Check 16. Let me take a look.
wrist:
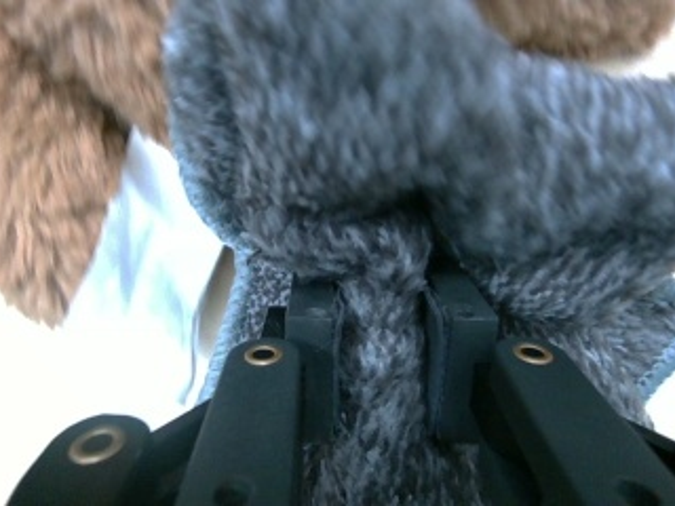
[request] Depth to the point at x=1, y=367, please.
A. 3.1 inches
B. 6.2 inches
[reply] B
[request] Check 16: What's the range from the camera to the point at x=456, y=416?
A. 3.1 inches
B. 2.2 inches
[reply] A
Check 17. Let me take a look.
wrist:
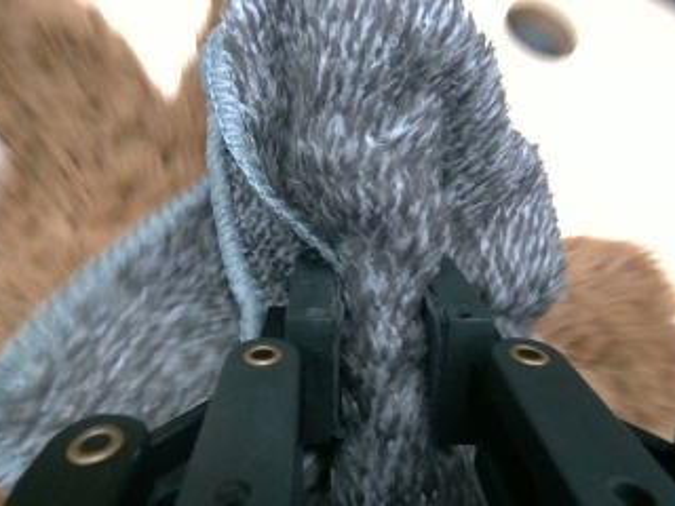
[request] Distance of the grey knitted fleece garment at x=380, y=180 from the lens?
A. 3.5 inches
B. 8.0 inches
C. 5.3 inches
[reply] A
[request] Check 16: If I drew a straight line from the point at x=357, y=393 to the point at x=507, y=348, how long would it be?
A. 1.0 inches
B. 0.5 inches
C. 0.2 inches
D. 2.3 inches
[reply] A
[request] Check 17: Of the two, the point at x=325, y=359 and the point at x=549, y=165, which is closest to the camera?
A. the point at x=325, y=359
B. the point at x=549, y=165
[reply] A
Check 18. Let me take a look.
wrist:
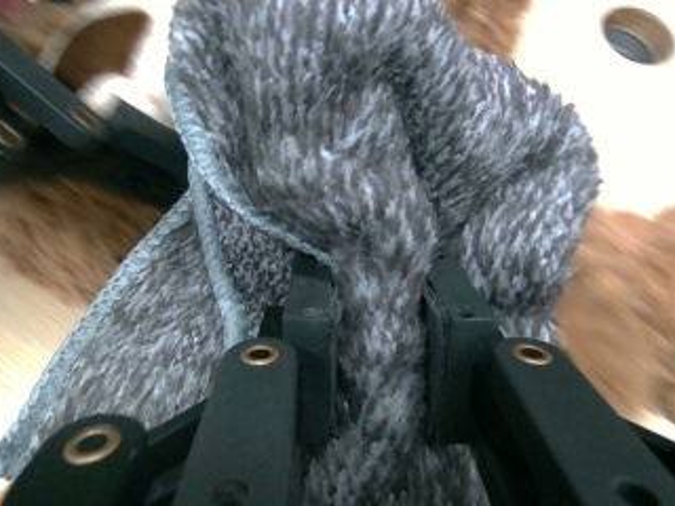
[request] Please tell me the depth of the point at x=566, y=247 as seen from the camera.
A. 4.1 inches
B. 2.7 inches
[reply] A
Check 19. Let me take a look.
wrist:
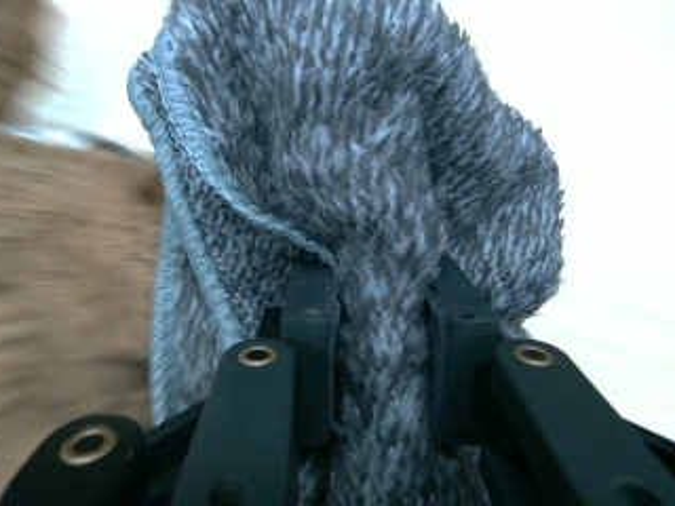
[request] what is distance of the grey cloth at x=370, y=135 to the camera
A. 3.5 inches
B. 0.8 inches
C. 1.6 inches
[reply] A
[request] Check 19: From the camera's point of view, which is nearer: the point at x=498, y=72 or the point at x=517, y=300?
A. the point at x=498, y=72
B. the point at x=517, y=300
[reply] B
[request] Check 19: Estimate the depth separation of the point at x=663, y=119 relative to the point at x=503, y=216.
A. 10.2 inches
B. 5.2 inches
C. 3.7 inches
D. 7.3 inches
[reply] B
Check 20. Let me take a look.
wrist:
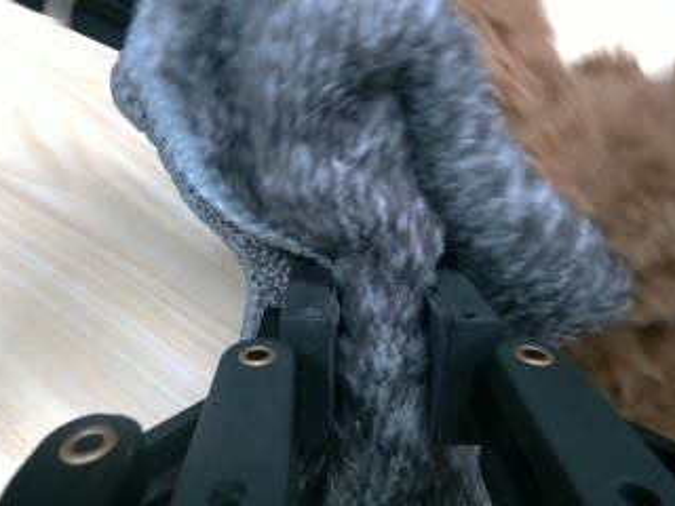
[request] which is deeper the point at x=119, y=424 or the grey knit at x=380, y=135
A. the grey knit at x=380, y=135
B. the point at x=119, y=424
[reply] A
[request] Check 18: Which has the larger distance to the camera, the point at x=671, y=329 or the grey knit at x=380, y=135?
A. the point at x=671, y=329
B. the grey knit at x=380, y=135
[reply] A
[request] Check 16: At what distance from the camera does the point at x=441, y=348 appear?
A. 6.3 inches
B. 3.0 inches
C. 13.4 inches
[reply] B
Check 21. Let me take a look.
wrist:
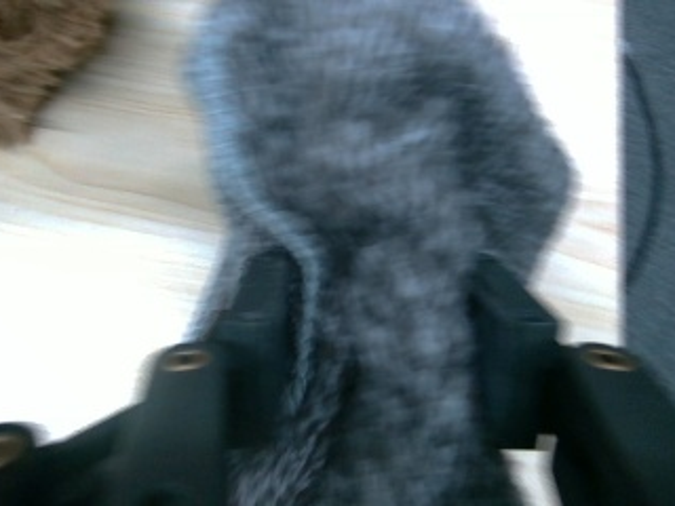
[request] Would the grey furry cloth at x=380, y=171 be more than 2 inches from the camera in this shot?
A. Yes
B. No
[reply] A
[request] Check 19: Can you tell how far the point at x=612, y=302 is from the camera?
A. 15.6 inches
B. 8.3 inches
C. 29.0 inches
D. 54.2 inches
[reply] B
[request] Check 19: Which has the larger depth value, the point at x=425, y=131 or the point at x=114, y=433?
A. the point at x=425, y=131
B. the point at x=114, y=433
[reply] A
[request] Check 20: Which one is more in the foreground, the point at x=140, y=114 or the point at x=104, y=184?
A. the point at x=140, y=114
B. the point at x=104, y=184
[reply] A
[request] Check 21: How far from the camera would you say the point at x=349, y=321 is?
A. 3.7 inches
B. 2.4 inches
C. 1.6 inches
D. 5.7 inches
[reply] A
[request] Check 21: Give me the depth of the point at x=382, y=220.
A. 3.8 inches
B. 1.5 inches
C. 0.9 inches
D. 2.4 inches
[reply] A
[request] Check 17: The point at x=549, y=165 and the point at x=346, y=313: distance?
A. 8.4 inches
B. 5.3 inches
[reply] A
